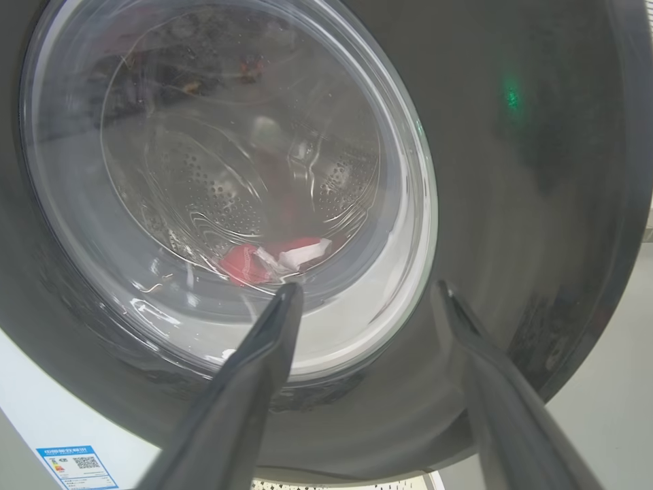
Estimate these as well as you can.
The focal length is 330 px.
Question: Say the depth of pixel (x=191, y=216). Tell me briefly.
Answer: Seen from the camera, pixel (x=191, y=216) lies at a depth of 40.4 centimeters.

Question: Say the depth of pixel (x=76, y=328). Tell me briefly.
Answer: Seen from the camera, pixel (x=76, y=328) lies at a depth of 33.5 centimeters.

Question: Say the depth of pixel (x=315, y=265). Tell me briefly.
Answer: Seen from the camera, pixel (x=315, y=265) lies at a depth of 42.5 centimeters.

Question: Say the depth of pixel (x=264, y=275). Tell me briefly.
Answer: Seen from the camera, pixel (x=264, y=275) lies at a depth of 43.1 centimeters.

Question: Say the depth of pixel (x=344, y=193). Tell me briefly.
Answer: Seen from the camera, pixel (x=344, y=193) lies at a depth of 38.8 centimeters.

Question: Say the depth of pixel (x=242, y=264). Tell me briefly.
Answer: Seen from the camera, pixel (x=242, y=264) lies at a depth of 42.7 centimeters.

